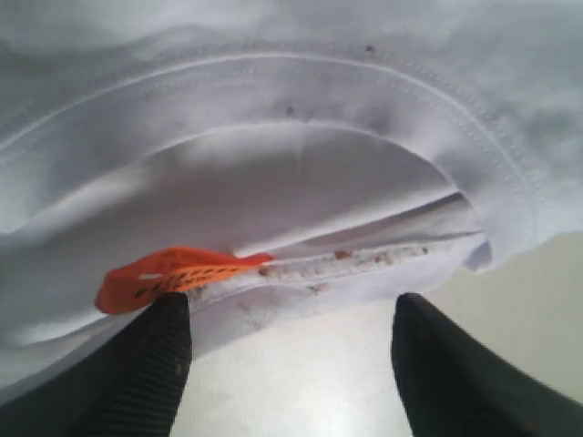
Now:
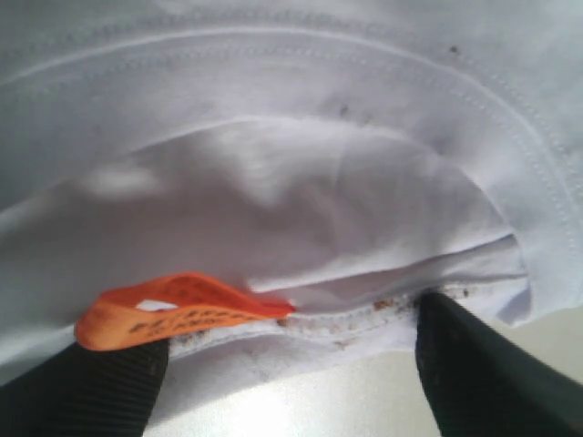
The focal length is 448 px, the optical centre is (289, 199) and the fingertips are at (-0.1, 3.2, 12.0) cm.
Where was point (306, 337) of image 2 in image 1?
[284, 283]
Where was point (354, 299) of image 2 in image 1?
[319, 247]
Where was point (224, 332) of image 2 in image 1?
[218, 289]
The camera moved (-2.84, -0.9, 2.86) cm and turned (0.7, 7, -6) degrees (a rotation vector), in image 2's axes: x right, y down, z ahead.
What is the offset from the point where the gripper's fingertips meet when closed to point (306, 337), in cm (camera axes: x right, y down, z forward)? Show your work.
In image 1: (284, 283)
Lens distortion: small
With the camera's turn undone = (284, 283) rotated by (-0.7, -7, 6) degrees = (220, 286)
Parallax in x = 220 - 306 = -86 px
Pixels from centre = 220 - 289 = -69 px
Depth = (focal length * move right - pixels from centre * move ahead) / parallax = (448 * (-2.84) - (-69) * 2.86) / (-86) = (-1272.32 - (-197.34)) / (-86) = -1074.98 / (-86) = 12.5 cm
Right of the camera = (x - centre x) * depth / focal length = (306 - 289) * 12.5 / 448 = 0.5 cm
Down from the camera = (y - centre y) * depth / focal length = (337 - 199) * 12.5 / 448 = 3.9 cm
From the fingertips = (right, down, depth) - fingertips = (0.5, 3.9, 12.5) - (-0.1, 3.2, 12.0) = (0.6, 0.7, 0.5) cm
Would closing now pinch that exact spot? yes
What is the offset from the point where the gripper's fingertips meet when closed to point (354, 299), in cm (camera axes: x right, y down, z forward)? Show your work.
In image 1: (319, 247)
Lens distortion: small
With the camera's turn undone = (319, 247) rotated by (-0.7, -7, 6) degrees = (259, 253)
Parallax in x = 259 - 354 = -95 px
Pixels from centre = 259 - 289 = -30 px
Depth = (focal length * move right - pixels from centre * move ahead) / parallax = (448 * (-2.84) - (-30) * 2.86) / (-95) = (-1272.32 - (-85.8)) / (-95) = -1186.52 / (-95) = 12.5 cm
Right of the camera = (x - centre x) * depth / focal length = (354 - 289) * 12.5 / 448 = 1.8 cm
Down from the camera = (y - centre y) * depth / focal length = (299 - 199) * 12.5 / 448 = 2.8 cm
From the fingertips = (right, down, depth) - fingertips = (1.8, 2.8, 12.5) - (-0.1, 3.2, 12.0) = (1.9, -0.4, 0.5) cm
Would closing now pinch that exact spot? yes
